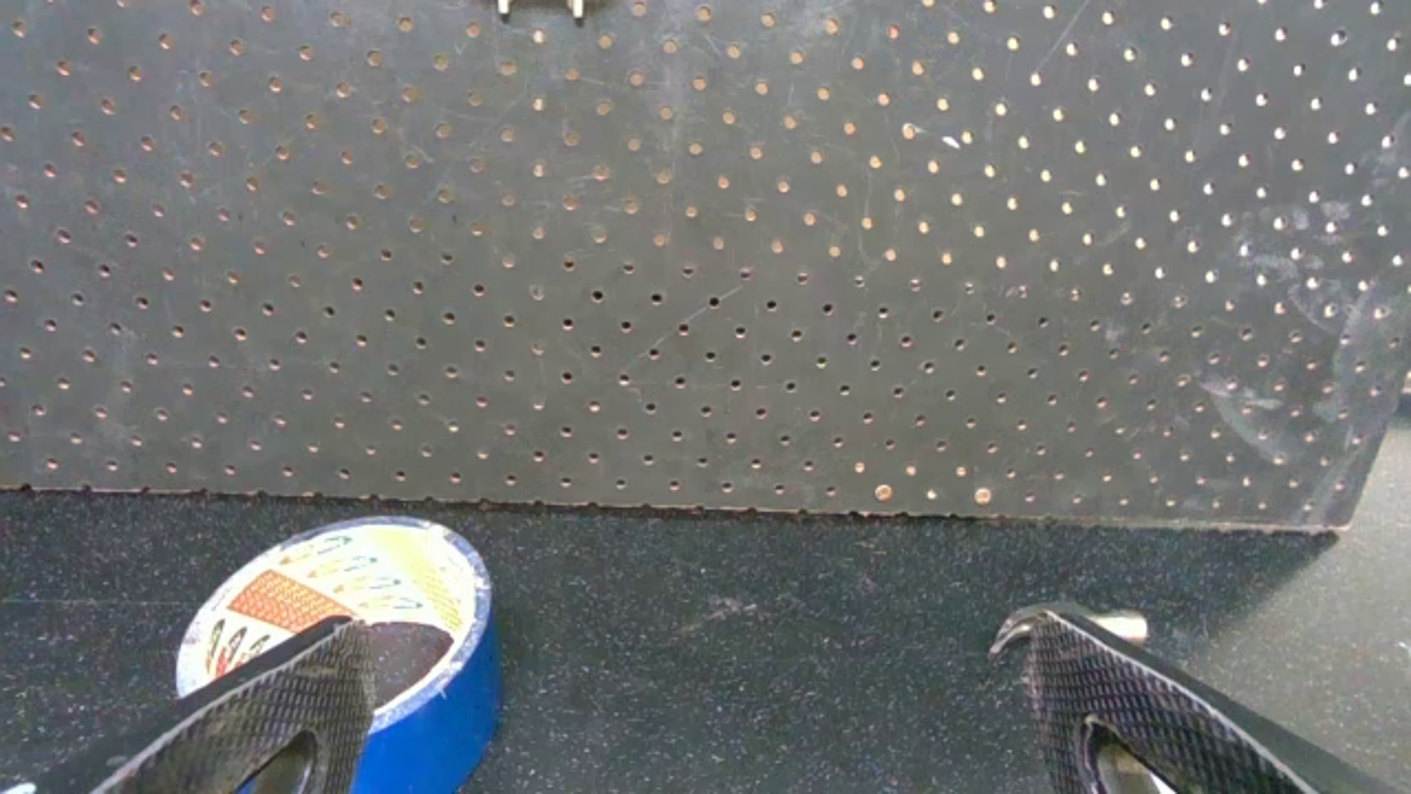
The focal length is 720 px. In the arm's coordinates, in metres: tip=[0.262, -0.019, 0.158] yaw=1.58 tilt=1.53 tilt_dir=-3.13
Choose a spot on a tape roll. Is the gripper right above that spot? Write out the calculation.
Tape roll: at (389, 572)
Spot straight below the gripper: below the picture
Gap right in the picture ≈ -0.110 m
Gap up in the picture ≈ 0.127 m
Picture right, in the arm's axes = (cos(yaw), sin(yaw)) = (cos(1.58), sin(1.58)) = (-0.009, 1.000)
Picture up, in the arm's axes = (-sin(yaw), cos(yaw)) = (-1.000, -0.009)
Move = gap right × picture right + gap up × picture up = -0.110 × (-0.009, 1.000) + 0.127 × (-1.000, -0.009) = (-0.126, -0.111) m
Goal = tip + move = (0.262, -0.019) + (-0.126, -0.111) = (0.136, -0.130) m
Distance to move = √((-0.126)² + (-0.111)²) = 0.168 m
Lined up (within 0.02 m)? 0.168 ≥ 0.02, so no
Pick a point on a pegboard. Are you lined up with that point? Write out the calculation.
Pegboard: at (796, 254)
Spot straight below the gripper: below the picture
Gap right in the picture ≈ 0.038 m
Gap up in the picture ≈ 0.234 m
Picture right, in the arm's axes = (cos(yaw), sin(yaw)) = (cos(1.58), sin(1.58)) = (-0.009, 1.000)
Picture up, in the arm's axes = (-sin(yaw), cos(yaw)) = (-1.000, -0.009)
Move = gap right × picture right + gap up × picture up = 0.038 × (-0.009, 1.000) + 0.234 × (-1.000, -0.009) = (-0.234, 0.036) m
Goal = tip + move = (0.262, -0.019) + (-0.234, 0.036) = (0.028, 0.017) m
Distance to move = √((-0.234)² + 0.036²) = 0.237 m
Lined up (within 0.02 m)? 0.237 ≥ 0.02, so no
